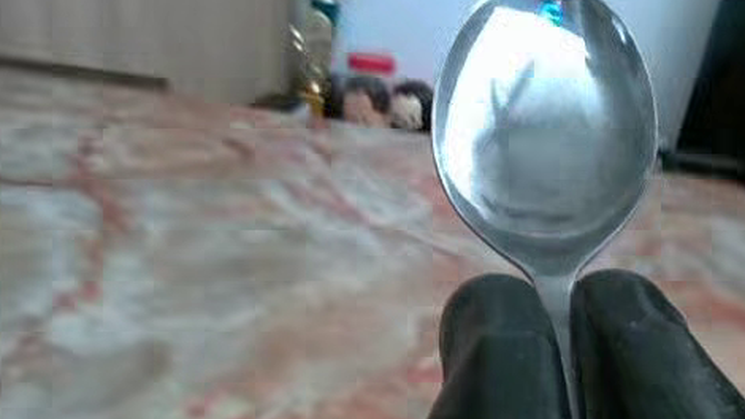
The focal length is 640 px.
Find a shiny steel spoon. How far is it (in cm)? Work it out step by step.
Position in the image: (544, 107)
Edges: (440, 177), (621, 225)
Size in the image = √((621 - 440)² + (225 - 177)²) = 187 px
Real size ≈ 3.5 cm
Distance = focal length · real size / size in the image = 640 · 3.5 / 187 = 12.0 cm
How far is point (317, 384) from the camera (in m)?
0.328
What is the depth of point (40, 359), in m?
0.317
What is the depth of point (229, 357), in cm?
33.9
